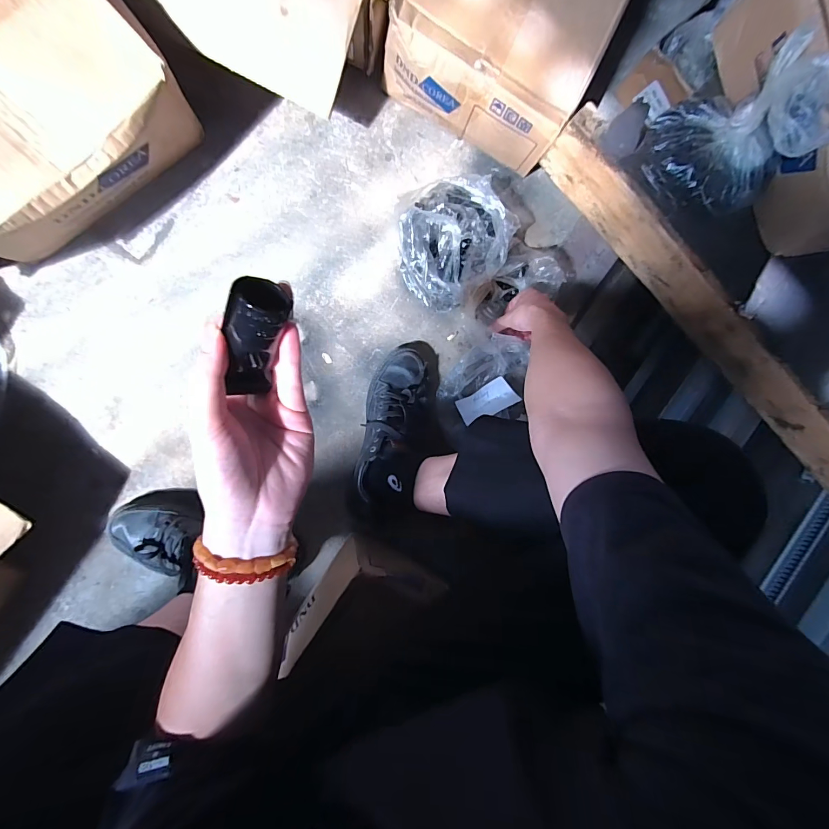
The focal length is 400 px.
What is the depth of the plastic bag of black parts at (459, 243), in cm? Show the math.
Endpoints: (456, 177), (456, 308)
Physical size ~ 20.3 cm
Size in the image = 308 - 177 = 131 px
Depth = focal length * physical size / size in the image = 400 * 20.3 / 131 = 62.0 cm
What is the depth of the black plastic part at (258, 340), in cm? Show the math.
Endpoints: (267, 279), (237, 395)
Physical size ~ 7.2 cm
Size in the image = sqrt((267 - 237)**2 + (395 - 279)**2) = 120 px
Depth = focal length * physical size / size in the image = 400 * 7.2 / 120 = 24.0 cm
